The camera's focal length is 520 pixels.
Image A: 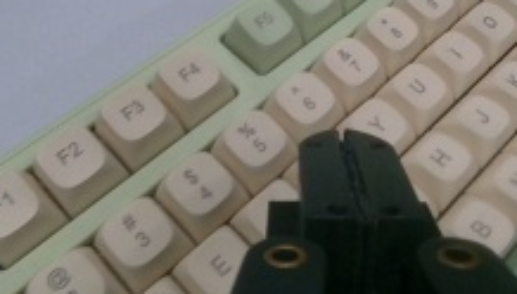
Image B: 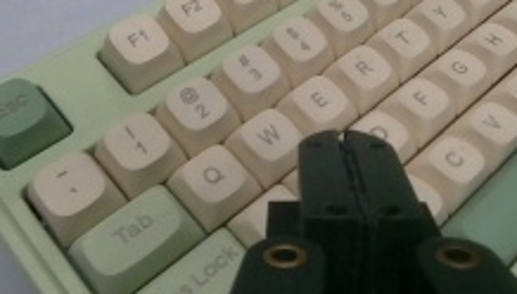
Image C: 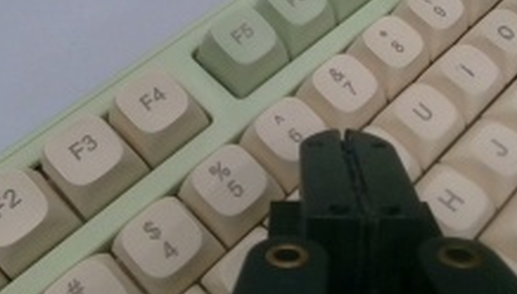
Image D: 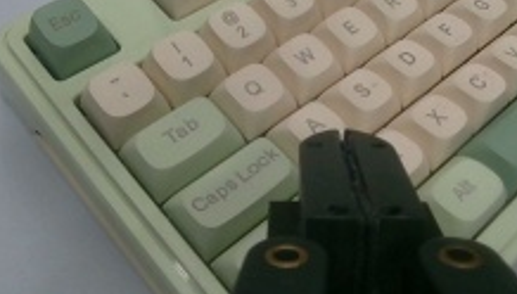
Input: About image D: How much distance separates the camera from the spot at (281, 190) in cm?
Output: 12.5
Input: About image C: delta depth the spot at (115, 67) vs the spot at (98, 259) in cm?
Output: 7.0
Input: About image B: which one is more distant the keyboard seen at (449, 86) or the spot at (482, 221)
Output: keyboard seen at (449, 86)
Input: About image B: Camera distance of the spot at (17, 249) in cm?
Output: 12.4
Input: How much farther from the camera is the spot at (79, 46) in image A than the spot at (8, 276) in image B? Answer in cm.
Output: 5.4
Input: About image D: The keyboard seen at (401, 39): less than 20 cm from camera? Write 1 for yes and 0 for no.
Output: 1
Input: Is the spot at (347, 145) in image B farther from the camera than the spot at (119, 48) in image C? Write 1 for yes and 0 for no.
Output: 0
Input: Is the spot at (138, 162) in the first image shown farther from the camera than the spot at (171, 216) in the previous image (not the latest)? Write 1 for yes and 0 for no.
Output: 1
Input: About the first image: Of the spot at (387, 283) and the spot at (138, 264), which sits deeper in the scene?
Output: spot at (138, 264)
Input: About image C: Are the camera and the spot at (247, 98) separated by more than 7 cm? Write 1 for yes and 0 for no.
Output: 1
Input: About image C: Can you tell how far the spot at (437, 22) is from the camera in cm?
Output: 13.7
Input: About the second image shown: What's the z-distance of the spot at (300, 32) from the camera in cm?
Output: 15.4
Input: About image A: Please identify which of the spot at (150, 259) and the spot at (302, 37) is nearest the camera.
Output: spot at (150, 259)
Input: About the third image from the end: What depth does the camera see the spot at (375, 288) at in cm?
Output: 7.5
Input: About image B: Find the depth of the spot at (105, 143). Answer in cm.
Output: 13.1
